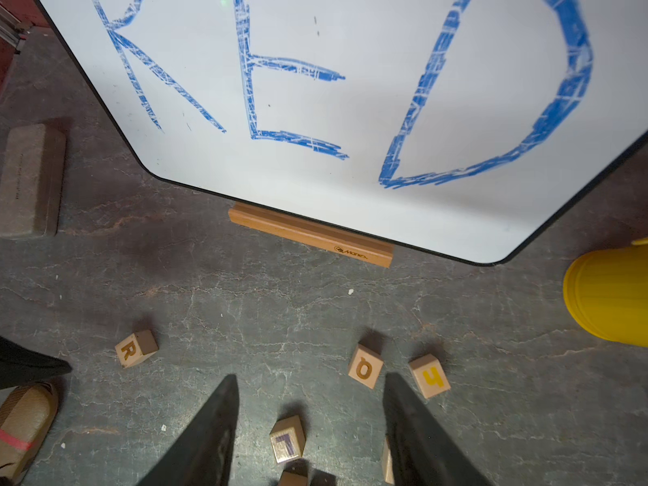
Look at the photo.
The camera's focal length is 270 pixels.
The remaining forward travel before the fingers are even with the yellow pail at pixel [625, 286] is 138 mm.
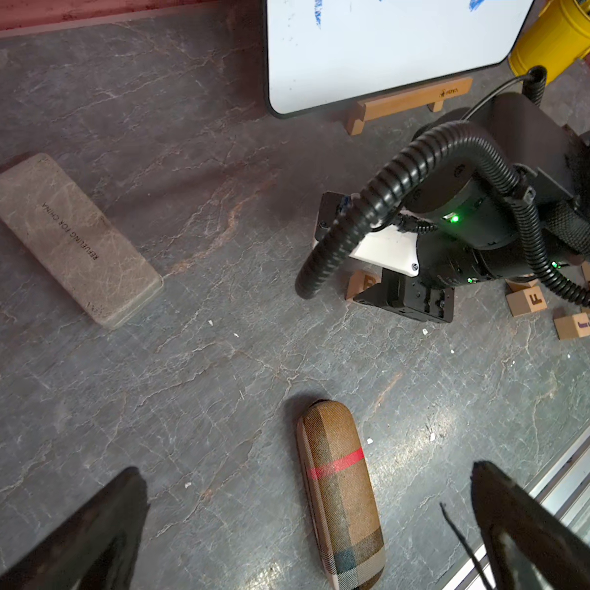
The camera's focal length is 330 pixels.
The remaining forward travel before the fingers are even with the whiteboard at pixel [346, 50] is 372 mm.
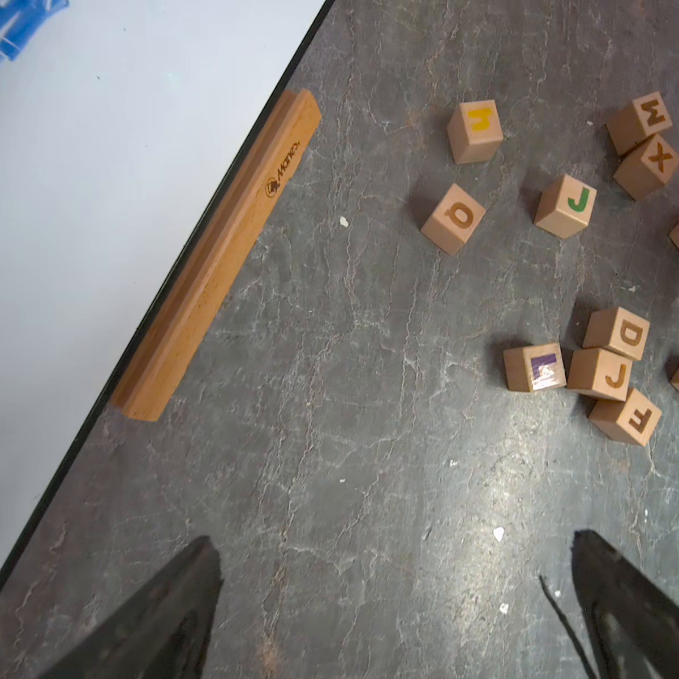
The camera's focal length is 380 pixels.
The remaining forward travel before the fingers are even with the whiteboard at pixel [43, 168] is 86 mm.
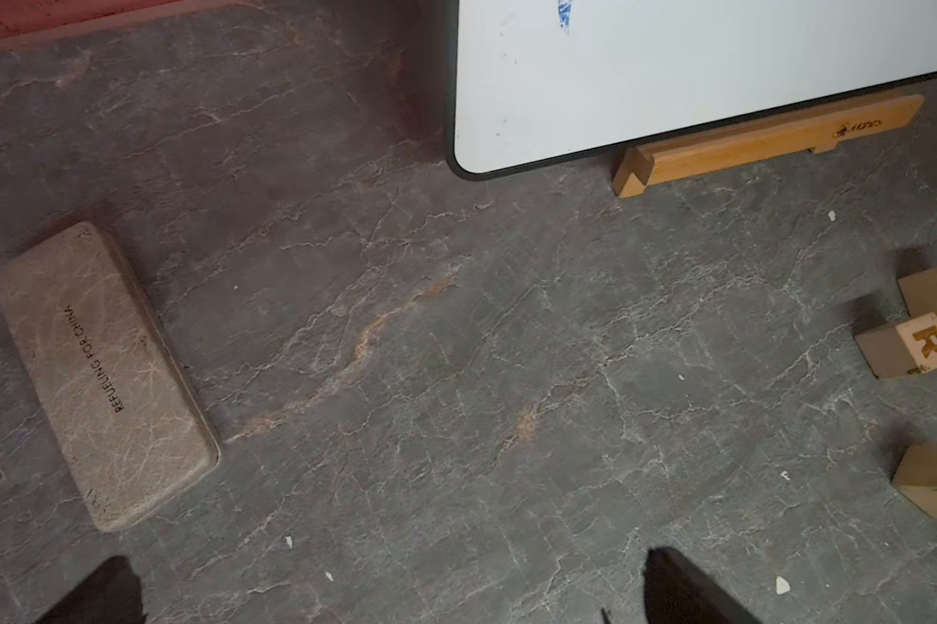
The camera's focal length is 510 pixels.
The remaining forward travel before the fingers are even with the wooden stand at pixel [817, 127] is 268 mm.
